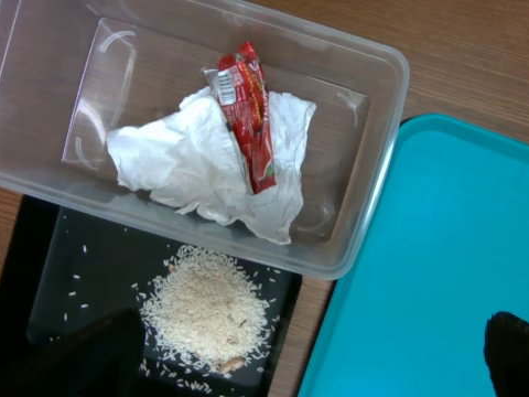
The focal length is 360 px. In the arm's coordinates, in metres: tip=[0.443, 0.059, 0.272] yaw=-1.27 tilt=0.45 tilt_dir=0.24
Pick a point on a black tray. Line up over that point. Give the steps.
Black tray: pixel (68, 243)
Going straight down, the gripper lands at: (307, 229)
Error right in the picture ≈ -0.246 m
Error up in the picture ≈ -0.017 m
Picture right, in the arm's axes = (cos(yaw), sin(yaw)) = (cos(-1.27), sin(-1.27)) = (0.296, -0.955)
Picture up, in the arm's axes = (-sin(yaw), cos(yaw)) = (0.955, 0.296)
Move = error right × picture right + error up × picture up = -0.246 × (0.296, -0.955) + (-0.017) × (0.955, 0.296) = (-0.089, 0.230) m
Goal = tip + move = (0.443, 0.059) + (-0.089, 0.230) = (0.354, 0.289) m
Length of the move = √((-0.089)² + 0.230²) = 0.247 m
Already lined up (within 0.02 m)? 0.247 ≥ 0.02, so no
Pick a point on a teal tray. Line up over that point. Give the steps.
Teal tray: pixel (515, 232)
Going straight down, the gripper lands at: (307, 229)
Error right in the picture ≈ 0.218 m
Error up in the picture ≈ 0.000 m
Picture right, in the arm's axes = (cos(yaw), sin(yaw)) = (cos(-1.27), sin(-1.27)) = (0.296, -0.955)
Picture up, in the arm's axes = (-sin(yaw), cos(yaw)) = (0.955, 0.296)
Move = error right × picture right + error up × picture up = 0.218 × (0.296, -0.955) + 0.000 × (0.955, 0.296) = (0.065, -0.208) m
Goal = tip + move = (0.443, 0.059) + (0.065, -0.208) = (0.508, -0.149) m
Length of the move = √(0.065² + (-0.208)²) = 0.218 m
Already lined up (within 0.02 m)? 0.218 ≥ 0.02, so no
